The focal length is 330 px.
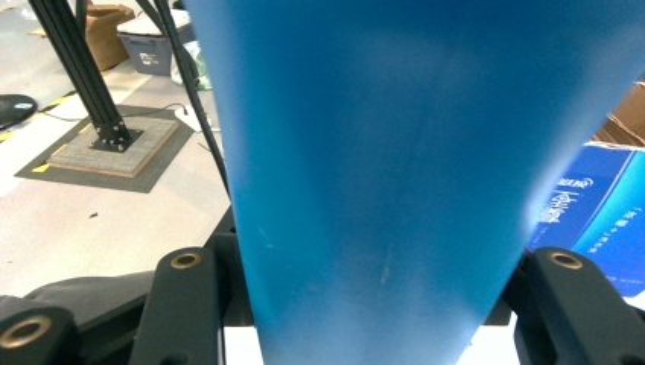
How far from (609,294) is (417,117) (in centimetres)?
5.7

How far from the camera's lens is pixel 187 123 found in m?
1.960

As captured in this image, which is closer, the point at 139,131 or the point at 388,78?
the point at 388,78

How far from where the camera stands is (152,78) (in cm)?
245.7

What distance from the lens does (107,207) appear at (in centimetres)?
142.4

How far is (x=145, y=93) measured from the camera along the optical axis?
7.404 ft

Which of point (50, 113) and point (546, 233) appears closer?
point (546, 233)

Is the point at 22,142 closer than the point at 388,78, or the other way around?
the point at 388,78

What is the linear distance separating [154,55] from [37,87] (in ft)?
2.806

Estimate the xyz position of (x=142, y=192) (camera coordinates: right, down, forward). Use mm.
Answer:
(-817, 48, 1496)

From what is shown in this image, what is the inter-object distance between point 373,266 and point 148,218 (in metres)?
1.517

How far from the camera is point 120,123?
179.6 cm

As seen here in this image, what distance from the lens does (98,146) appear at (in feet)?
5.802

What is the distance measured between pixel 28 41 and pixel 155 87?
189.0cm

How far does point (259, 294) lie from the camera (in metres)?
0.071

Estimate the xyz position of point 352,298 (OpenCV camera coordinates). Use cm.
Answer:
(0.6, 2.2, 6.3)

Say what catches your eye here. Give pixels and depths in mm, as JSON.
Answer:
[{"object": "blue bottle", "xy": [381, 174], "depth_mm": 46}]

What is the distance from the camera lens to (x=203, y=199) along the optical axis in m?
1.463
